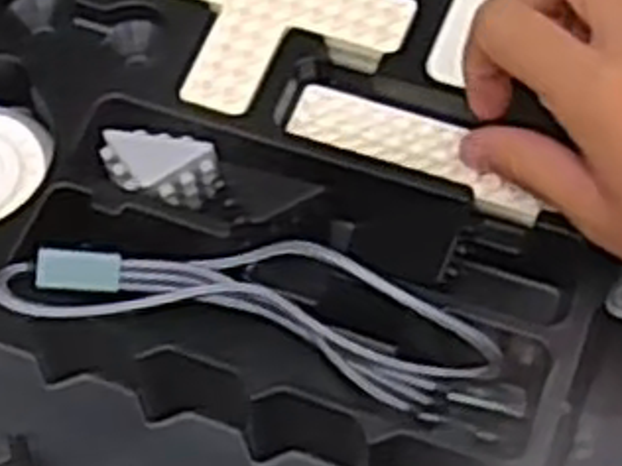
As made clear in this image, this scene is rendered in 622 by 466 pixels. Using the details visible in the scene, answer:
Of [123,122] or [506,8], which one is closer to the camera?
[506,8]

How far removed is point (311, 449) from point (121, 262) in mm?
85

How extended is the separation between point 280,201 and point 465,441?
0.328 ft

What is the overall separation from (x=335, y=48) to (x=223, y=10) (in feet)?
0.140

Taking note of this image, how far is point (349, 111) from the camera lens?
17.15 inches

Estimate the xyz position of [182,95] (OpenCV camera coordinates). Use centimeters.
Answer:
(-4.4, -4.7, 42.9)

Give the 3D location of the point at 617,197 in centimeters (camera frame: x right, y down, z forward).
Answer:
(8.5, -1.0, 35.4)

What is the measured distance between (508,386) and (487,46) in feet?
0.345

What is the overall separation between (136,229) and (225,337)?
45mm

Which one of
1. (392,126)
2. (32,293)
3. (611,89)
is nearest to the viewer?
(611,89)

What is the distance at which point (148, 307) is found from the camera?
0.402 m

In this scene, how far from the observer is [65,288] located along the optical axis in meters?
0.397

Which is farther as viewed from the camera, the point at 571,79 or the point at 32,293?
the point at 32,293

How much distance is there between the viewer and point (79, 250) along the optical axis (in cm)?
40.2

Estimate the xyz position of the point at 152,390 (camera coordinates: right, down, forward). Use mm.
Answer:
(-52, 51, 412)

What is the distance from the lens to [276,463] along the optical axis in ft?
1.325

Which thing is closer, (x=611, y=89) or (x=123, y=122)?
(x=611, y=89)

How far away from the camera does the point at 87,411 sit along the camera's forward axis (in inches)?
16.44

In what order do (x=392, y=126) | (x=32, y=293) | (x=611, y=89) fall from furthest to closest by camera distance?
(x=392, y=126)
(x=32, y=293)
(x=611, y=89)

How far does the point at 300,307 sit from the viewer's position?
0.410m

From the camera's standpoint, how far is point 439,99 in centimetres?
42.4

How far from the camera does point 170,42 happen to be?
438mm

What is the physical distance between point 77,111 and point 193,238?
0.064m
